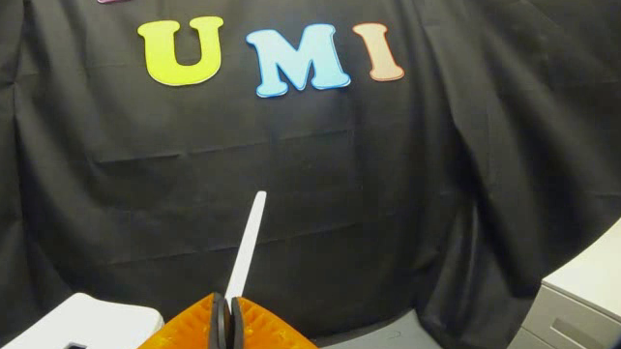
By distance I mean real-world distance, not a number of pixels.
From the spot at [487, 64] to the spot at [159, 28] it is 1.28 metres.
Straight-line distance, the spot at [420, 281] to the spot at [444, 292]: 0.17 metres.
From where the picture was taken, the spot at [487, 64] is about 1.03 metres away.
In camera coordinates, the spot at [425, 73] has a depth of 1.30 metres.
